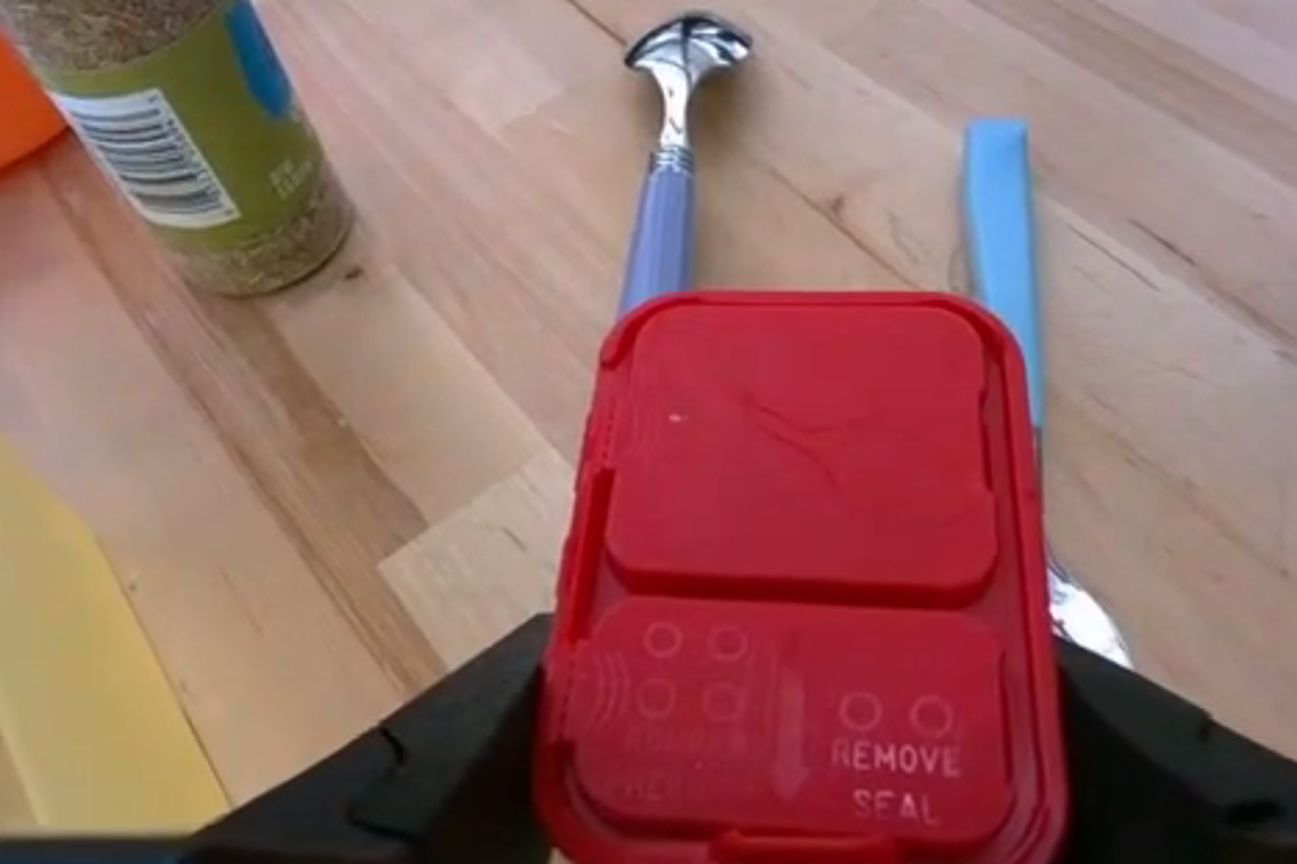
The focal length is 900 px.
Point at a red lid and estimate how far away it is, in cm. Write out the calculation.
Location: (587, 787)
Edges: (556, 607), (1045, 607)
Size in the image = 1045 - 556 = 489 px
True size ≈ 4.6 cm
Depth = focal length * true size / size in the image = 900 * 4.6 / 489 = 8.5 cm
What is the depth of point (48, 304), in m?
0.227
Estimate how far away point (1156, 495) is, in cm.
17.7
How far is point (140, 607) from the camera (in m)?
0.181
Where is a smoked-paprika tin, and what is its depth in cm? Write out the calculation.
Location: (795, 537)
Edges: (554, 619), (1048, 619)
Size in the image = 1048 - 554 = 494 px
True size ≈ 4.6 cm
Depth = focal length * true size / size in the image = 900 * 4.6 / 494 = 8.4 cm
